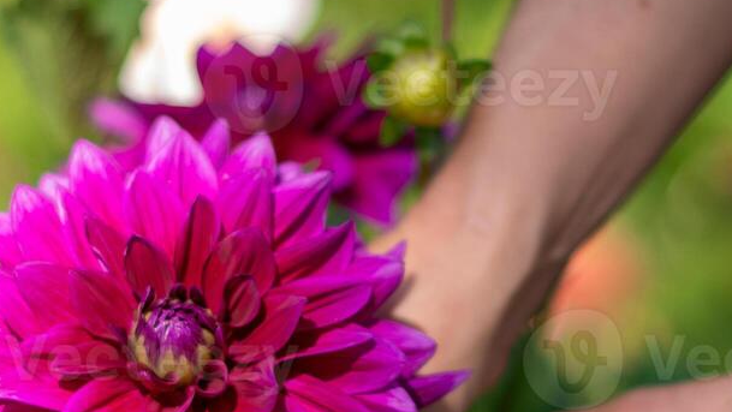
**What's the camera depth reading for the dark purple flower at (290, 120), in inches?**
about 25 inches

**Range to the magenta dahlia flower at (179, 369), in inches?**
about 21 inches

